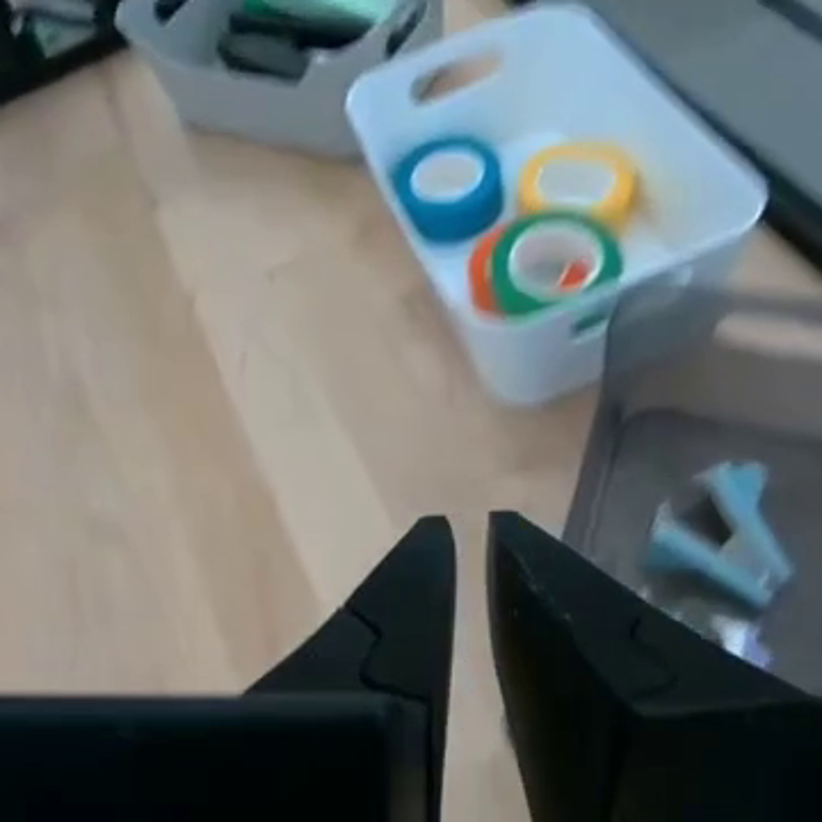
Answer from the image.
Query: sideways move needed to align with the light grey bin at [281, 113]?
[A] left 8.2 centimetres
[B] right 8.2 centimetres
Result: A
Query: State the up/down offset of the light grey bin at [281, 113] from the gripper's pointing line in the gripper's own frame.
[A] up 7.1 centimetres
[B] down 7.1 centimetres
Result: A
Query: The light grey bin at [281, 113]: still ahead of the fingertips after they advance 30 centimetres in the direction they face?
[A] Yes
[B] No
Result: A
